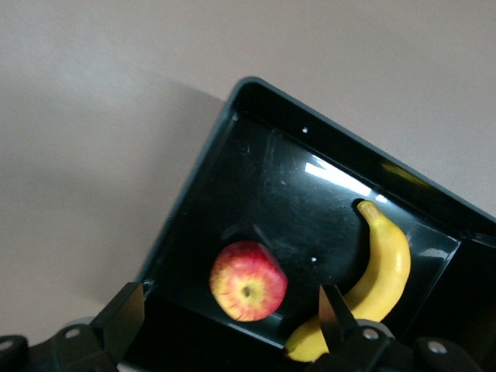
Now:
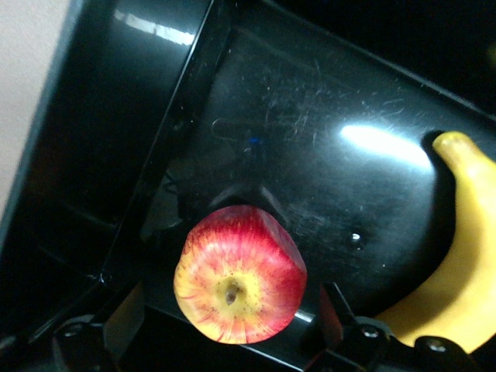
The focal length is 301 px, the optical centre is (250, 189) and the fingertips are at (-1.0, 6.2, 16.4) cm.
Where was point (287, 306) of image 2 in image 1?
[276, 298]
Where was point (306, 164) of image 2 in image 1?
[285, 216]
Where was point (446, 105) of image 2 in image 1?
[364, 184]
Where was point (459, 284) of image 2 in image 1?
[369, 287]
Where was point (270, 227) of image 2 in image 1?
[267, 254]
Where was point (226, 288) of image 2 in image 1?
[245, 288]
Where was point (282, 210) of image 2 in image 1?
[270, 243]
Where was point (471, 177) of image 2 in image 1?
[376, 227]
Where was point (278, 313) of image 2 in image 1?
[272, 302]
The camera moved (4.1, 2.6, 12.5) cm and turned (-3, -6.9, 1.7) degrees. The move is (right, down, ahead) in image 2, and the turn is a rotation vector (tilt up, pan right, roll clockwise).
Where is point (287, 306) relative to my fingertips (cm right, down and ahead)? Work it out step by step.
Match in image 1: (276, 298)
Lens distortion: small
With the camera's turn undone = (276, 298) rotated by (3, 6.9, -1.7) degrees = (315, 281)
Disparity in x = 315 - 287 = 28 px
Pixels from centre = 315 - 250 = 65 px
Depth = (focal length · move right - pixels from centre · move ahead) / disparity = (301 · 4.1 - 65 · 12.5) / 28 = (1234.1 - 812.5) / 28 = 421.6 / 28 = 15.1 cm
Right of the camera = (x - centre x) · depth / focal length = (287 - 250) · 15.1 / 301 = 1.9 cm
Down from the camera = (y - centre y) · depth / focal length = (306 - 189) · 15.1 / 301 = 5.9 cm
Offset = (right, down, depth) - fingertips = (1.9, 5.9, 15.1) - (-1.0, 6.2, 16.4) = (2.9, -0.3, -1.3) cm
Would closing now pinch that exact spot? maybe
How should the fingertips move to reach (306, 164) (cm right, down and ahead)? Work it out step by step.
Match in image 1: (285, 216)
Lens distortion: small
With the camera's turn undone = (285, 216) rotated by (3, 6.9, -1.7) degrees = (323, 199)
Disparity in y = 199 - 164 = 35 px
Pixels from centre = 199 - 189 = 10 px
Depth = (focal length · move down - pixels from centre · move ahead) / disparity = (301 · 2.6 - 10 · 12.5) / 35 = (782.6 - 125) / 35 = 657.6 / 35 = 18.8 cm
Right of the camera = (x - centre x) · depth / focal length = (306 - 250) · 18.8 / 301 = 3.5 cm
Down from the camera = (y - centre y) · depth / focal length = (164 - 189) · 18.8 / 301 = -1.6 cm
Offset = (right, down, depth) - fingertips = (3.5, -1.6, 18.8) - (-1.0, 6.2, 16.4) = (4.5, -7.8, 2.4) cm
Would closing now pinch that exact spot? no
